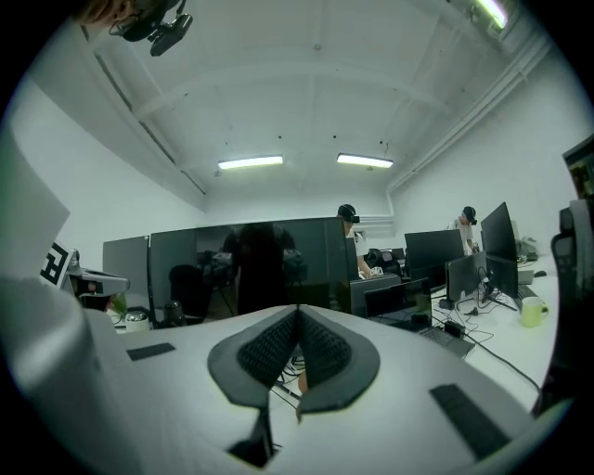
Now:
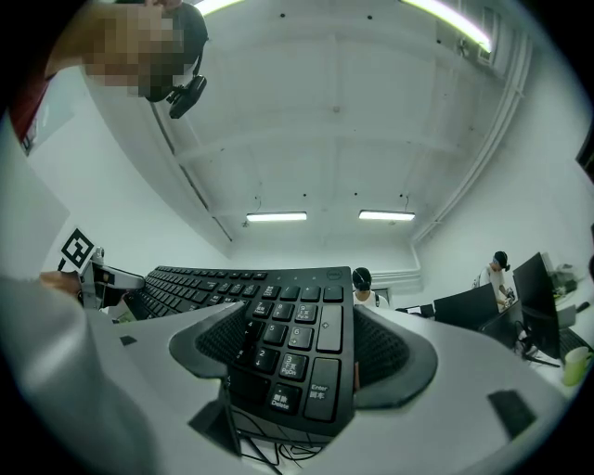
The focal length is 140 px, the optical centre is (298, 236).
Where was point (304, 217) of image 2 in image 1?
[281, 160]
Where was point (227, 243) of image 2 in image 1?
[201, 197]
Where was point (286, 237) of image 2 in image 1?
[262, 184]
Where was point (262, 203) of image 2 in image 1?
[233, 149]
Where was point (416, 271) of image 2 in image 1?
[389, 217]
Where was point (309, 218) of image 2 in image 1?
[285, 161]
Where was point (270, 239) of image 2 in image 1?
[245, 187]
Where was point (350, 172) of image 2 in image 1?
[329, 112]
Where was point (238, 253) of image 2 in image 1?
[213, 205]
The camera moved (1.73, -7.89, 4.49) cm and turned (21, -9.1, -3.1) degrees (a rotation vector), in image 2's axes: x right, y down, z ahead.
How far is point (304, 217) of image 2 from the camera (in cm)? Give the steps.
In image 1: (281, 160)
Lens distortion: too large to triangulate
Estimated depth: about 261.0 cm
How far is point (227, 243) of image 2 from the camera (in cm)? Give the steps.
In image 1: (201, 197)
Lens distortion: too large to triangulate
Estimated depth: about 404.4 cm
